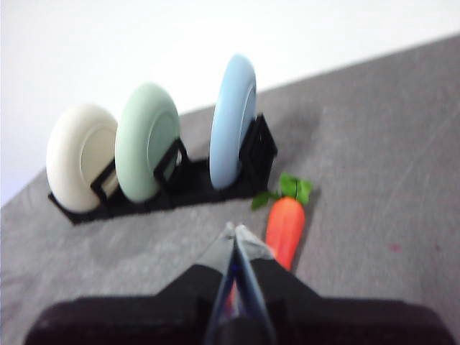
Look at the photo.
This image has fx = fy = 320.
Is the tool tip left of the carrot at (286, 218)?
yes
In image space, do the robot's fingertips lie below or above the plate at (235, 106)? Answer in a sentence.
The robot's fingertips appear below the plate at (235, 106) in the image.
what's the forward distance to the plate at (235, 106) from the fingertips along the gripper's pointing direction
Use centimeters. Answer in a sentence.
The forward distance from the fingertips along the approach axis to the plate at (235, 106) is 28.1 cm.
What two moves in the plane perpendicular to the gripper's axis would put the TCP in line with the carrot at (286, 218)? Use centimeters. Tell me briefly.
Go 5.9 cm to the right and 11.3 cm down.
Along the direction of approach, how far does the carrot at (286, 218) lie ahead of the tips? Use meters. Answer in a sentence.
Projected onto the approach axis, the distance from the fingertips to the carrot at (286, 218) comes to 0.211 m.
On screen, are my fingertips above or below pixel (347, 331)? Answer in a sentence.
The fingertips appear above pixel (347, 331) in the picture.
